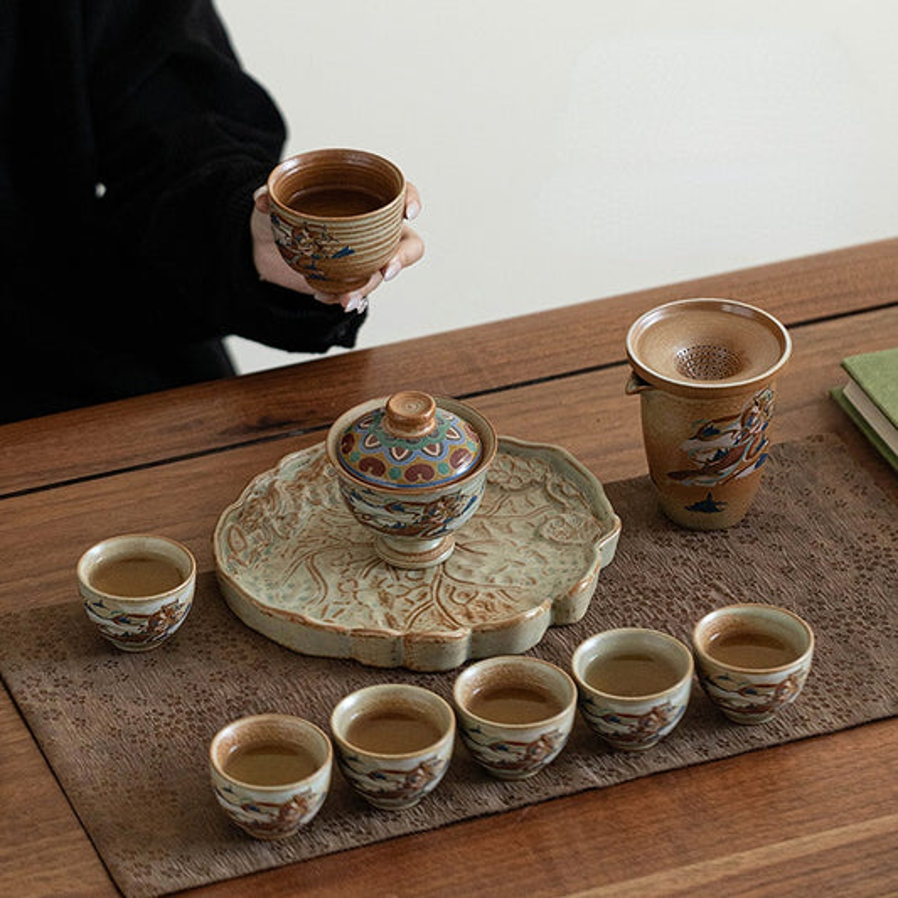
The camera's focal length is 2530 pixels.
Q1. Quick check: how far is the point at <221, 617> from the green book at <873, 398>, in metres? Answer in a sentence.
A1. The vector from the point at <221, 617> to the green book at <873, 398> has a length of 0.43 m.

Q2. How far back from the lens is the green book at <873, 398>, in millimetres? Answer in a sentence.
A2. From the lens, the green book at <873, 398> is about 1560 mm away.

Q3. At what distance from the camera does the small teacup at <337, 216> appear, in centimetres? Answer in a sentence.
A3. The range from the camera to the small teacup at <337, 216> is 148 cm.

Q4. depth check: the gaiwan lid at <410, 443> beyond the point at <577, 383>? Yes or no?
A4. No

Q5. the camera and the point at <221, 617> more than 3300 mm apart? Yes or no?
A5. No

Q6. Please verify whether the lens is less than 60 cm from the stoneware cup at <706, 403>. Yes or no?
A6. No

